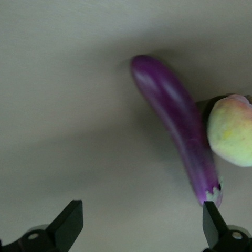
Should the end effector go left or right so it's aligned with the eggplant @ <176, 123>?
right
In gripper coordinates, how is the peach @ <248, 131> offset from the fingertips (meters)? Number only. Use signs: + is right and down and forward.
[+0.096, -0.057, +0.030]
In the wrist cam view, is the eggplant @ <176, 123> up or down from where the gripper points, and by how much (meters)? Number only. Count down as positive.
-0.063
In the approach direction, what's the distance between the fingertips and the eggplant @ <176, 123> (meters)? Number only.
0.055
